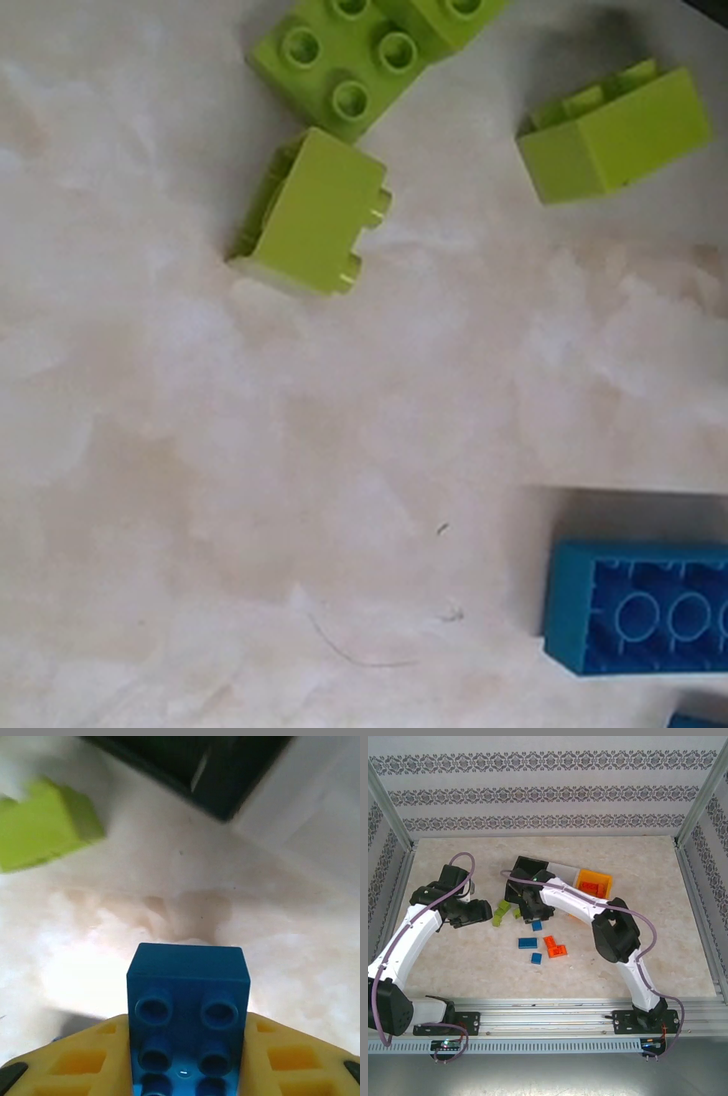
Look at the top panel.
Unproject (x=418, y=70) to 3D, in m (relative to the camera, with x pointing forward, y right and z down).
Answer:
(0.244, 0.013, -0.069)

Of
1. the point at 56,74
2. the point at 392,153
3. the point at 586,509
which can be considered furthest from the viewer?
the point at 586,509

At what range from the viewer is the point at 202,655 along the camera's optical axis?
0.810 ft

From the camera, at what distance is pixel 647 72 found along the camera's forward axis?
243 mm

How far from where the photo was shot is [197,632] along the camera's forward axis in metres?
0.25

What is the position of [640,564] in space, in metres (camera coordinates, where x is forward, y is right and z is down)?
(0.269, 0.074, 0.054)

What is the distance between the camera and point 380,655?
0.26 m

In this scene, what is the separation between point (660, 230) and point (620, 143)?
0.05 m

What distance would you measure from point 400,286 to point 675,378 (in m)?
0.09

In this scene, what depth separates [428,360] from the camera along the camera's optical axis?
26.0cm

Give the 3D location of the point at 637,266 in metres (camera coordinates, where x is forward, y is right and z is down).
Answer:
(0.278, 0.074, -0.026)

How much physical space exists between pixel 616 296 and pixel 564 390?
0.03 meters

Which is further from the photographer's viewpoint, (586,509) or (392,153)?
(586,509)

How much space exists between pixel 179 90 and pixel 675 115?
116 millimetres

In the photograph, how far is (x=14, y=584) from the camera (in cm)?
23.1

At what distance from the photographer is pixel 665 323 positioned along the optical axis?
0.28 m

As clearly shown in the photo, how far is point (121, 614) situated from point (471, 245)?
128 mm

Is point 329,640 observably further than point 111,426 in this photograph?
Yes

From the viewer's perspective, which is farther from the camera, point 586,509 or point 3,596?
point 586,509

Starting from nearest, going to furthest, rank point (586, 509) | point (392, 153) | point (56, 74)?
point (56, 74)
point (392, 153)
point (586, 509)

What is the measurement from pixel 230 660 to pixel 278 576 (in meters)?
0.03

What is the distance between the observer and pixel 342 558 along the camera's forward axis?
0.26 m

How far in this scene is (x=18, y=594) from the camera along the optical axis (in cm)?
23.2
